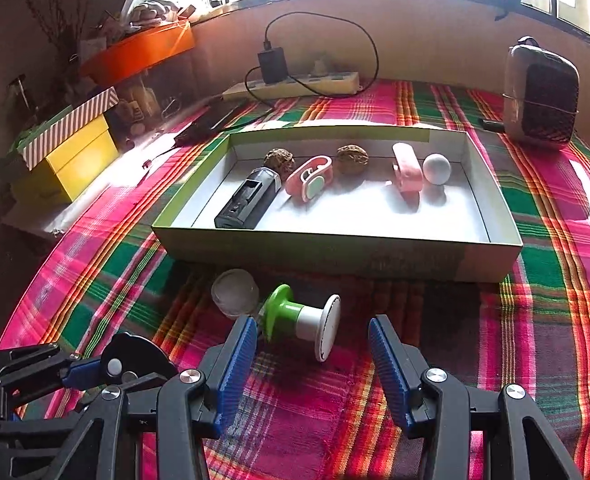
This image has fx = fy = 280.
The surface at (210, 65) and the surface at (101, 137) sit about 12.6 inches from each other.
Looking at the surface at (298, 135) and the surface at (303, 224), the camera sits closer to the surface at (303, 224).
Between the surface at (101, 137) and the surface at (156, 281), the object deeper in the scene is the surface at (101, 137).
